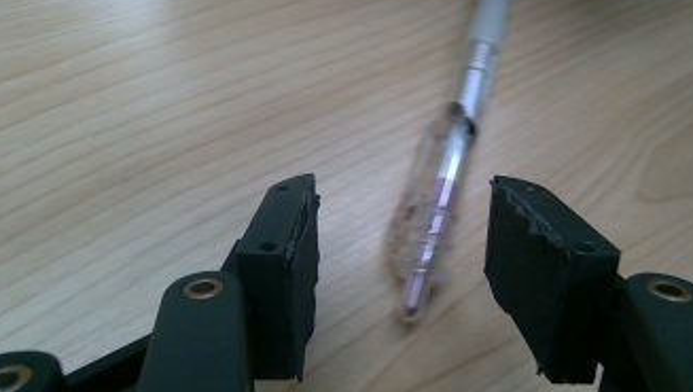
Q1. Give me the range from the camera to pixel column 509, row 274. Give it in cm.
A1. approximately 8.9 centimetres

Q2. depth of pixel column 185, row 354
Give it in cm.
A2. approximately 5.5 centimetres

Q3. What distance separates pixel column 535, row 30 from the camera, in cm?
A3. approximately 17.5 centimetres

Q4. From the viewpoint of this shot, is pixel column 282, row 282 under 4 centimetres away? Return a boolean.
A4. false

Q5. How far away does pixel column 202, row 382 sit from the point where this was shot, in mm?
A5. approximately 51 millimetres

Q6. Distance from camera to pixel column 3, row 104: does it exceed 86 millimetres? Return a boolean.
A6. true

